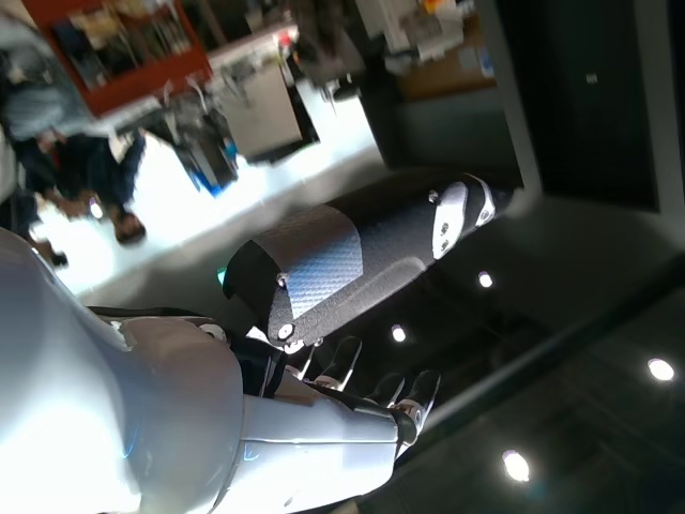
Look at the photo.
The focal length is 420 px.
Which is closer: pixel column 176, row 123, pixel column 467, row 33? Answer in JSON.
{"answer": "pixel column 176, row 123"}
Where along the depth axis is pixel column 441, row 63, counting from the camera? Measure in m. Roughly is fine. Answer in JSON.
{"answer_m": 3.6}
What is the depth value of pixel column 172, row 121? Measure in m. Roughly is fine. Answer in JSON.
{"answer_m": 1.5}
How much distance separates the camera from pixel column 221, row 159? Measure in m. Roughly is fine. Answer in JSON.
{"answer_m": 1.9}
What's the camera depth reading for pixel column 237, row 97? Measure in m. Roughly is fine. Answer in JSON.
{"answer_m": 1.7}
